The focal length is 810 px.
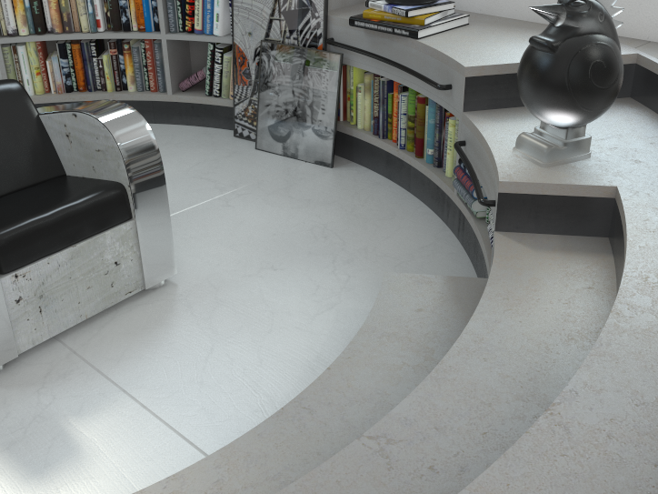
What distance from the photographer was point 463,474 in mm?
1629

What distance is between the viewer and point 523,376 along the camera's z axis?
75.2 inches

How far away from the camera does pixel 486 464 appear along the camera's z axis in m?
1.65

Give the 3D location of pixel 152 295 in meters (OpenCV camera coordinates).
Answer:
(-0.64, 0.18, 2.92)

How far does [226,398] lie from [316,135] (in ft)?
6.14

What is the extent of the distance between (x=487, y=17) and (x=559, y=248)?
1617mm

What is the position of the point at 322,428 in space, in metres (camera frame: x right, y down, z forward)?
(-0.02, 0.45, 2.01)

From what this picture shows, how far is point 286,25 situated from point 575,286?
223 centimetres

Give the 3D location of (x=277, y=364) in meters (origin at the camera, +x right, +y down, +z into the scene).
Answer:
(-0.16, 0.37, 2.54)

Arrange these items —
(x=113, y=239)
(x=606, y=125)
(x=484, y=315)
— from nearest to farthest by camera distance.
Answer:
(x=484, y=315)
(x=113, y=239)
(x=606, y=125)

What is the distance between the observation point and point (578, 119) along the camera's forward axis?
8.22 feet

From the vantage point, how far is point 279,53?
13.0 ft

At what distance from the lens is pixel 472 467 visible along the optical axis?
165 centimetres

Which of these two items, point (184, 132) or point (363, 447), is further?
point (184, 132)

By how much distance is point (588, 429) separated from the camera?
1.49 m

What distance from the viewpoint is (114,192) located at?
106 inches

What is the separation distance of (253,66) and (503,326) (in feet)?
8.10

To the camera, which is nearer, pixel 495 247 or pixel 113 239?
pixel 495 247

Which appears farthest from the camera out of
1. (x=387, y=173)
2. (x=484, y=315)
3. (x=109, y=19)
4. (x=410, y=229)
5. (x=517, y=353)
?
(x=109, y=19)

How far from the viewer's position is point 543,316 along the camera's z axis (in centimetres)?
214

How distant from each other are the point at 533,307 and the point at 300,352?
0.79m

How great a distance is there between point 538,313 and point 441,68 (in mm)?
1381

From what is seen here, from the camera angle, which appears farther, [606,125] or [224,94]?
[224,94]
